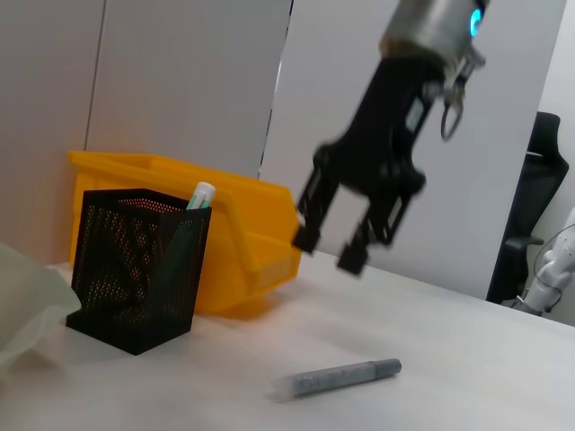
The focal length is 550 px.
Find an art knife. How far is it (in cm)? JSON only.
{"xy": [337, 379], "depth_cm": 41.5}
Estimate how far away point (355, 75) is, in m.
0.877
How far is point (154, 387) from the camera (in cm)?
36.8
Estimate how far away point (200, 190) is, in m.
0.442
